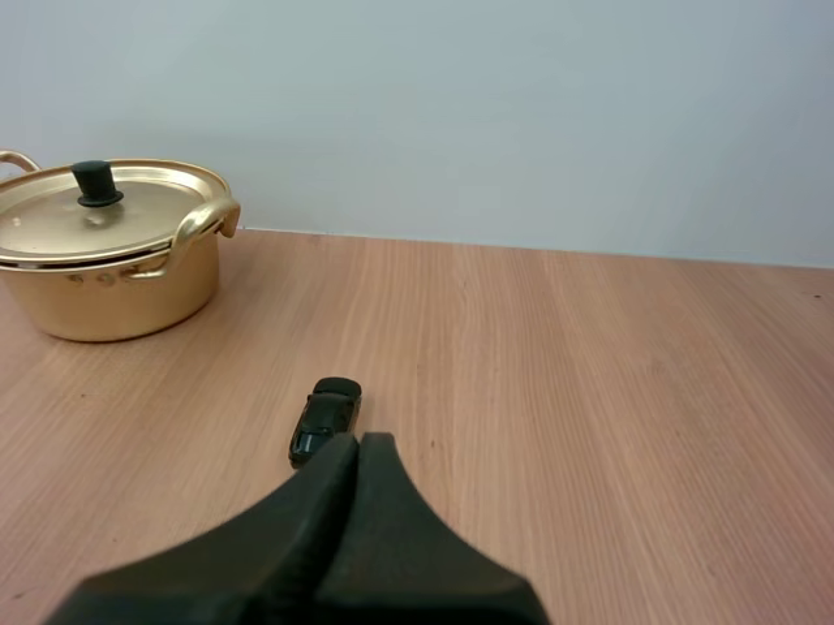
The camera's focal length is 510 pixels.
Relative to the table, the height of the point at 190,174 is 0.077 metres.
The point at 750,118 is 0.131 metres above the table.
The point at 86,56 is 0.147 metres above the table.
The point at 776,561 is 0.000 metres above the table.
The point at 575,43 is 0.176 metres above the table.
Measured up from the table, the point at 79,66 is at 0.139 metres.
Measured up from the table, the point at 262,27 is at 0.175 metres.
